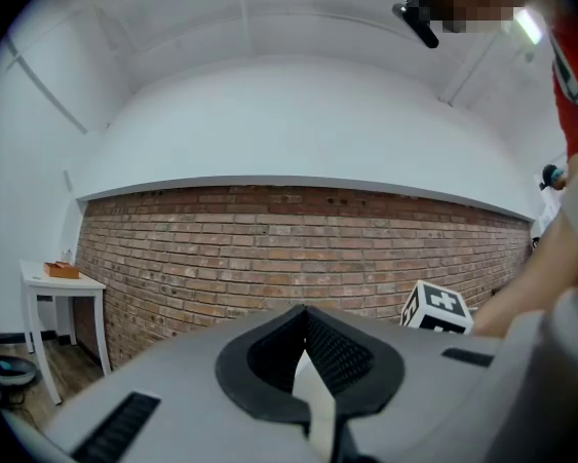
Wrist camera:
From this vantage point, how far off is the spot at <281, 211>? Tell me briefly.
The spot at <281, 211> is at a depth of 817 millimetres.
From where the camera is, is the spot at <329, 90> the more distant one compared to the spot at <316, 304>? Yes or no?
Yes
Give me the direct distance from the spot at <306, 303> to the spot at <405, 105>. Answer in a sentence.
The vector from the spot at <306, 303> to the spot at <405, 105> has a length of 1711 millimetres.
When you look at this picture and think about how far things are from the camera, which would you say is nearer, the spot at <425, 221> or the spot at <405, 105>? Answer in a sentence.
From the camera's viewpoint, the closer of the spot at <425, 221> and the spot at <405, 105> is the spot at <425, 221>.
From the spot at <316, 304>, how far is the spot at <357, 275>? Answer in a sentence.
From the spot at <316, 304> to the spot at <357, 275> it is 250 millimetres.
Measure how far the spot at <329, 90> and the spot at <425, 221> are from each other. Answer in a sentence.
The estimated distance from the spot at <425, 221> to the spot at <329, 90> is 1175 millimetres.
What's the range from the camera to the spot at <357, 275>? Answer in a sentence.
The spot at <357, 275> has a depth from the camera of 719 millimetres.
